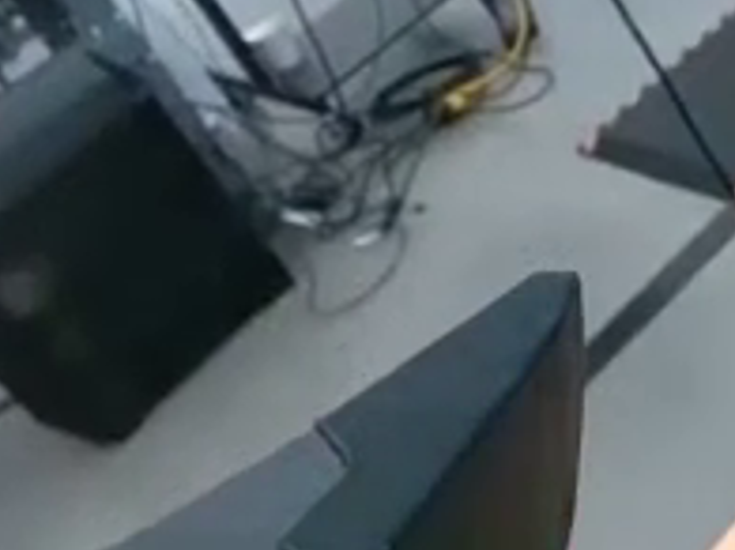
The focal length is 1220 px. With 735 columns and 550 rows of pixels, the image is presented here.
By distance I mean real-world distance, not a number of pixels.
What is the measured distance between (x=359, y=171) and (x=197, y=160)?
500mm

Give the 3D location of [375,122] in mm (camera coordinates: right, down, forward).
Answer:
(25, -367, 3018)

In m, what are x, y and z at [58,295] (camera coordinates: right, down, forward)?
(-0.534, 0.028, 2.460)

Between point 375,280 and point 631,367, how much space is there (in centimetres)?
73.8

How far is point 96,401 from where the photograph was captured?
2.547m

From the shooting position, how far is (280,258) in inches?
108.39

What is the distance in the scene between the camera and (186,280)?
256.8 centimetres

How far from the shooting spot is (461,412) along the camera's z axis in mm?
82

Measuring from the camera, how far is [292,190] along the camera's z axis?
290.0 cm

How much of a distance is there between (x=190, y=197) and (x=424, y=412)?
8.108 ft

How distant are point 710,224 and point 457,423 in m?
2.067

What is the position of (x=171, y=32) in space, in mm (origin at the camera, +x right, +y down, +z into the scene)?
(-485, -631, 3338)

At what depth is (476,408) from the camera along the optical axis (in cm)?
8.2

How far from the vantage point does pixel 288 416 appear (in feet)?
7.700

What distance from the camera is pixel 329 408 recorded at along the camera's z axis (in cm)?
228.9

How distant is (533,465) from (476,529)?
12 millimetres

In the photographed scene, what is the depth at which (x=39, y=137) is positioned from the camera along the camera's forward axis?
7.960 feet
